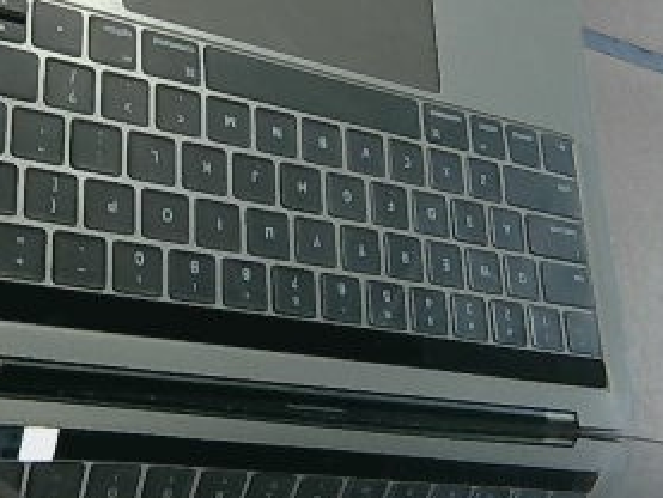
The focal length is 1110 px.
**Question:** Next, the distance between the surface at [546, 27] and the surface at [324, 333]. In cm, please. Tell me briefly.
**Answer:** About 19.7 cm, straight-line.

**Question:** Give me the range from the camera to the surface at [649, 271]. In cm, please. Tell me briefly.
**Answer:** I'd say 49.6 cm.

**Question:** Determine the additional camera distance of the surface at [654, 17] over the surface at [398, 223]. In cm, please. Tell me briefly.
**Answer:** Around 14.9 cm, I think.

